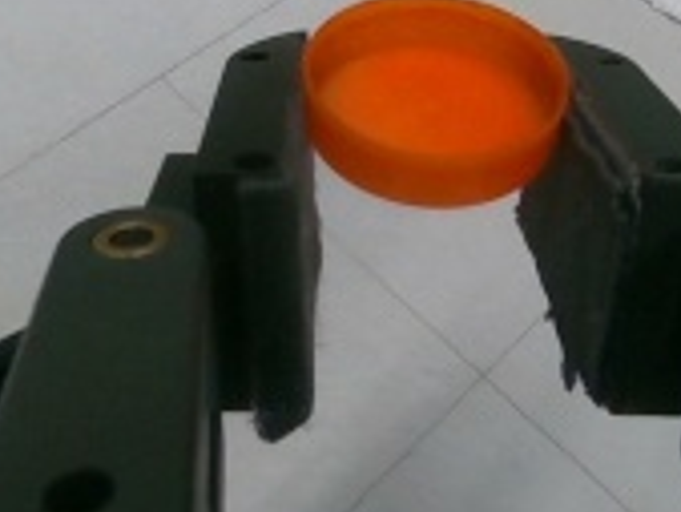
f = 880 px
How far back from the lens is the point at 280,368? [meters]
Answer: 0.088
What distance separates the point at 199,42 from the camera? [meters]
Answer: 0.191
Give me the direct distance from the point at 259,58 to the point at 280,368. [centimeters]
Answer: 4.1
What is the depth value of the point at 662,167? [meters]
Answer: 0.084
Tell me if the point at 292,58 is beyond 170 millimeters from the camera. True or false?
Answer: false
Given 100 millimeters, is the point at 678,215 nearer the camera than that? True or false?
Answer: true
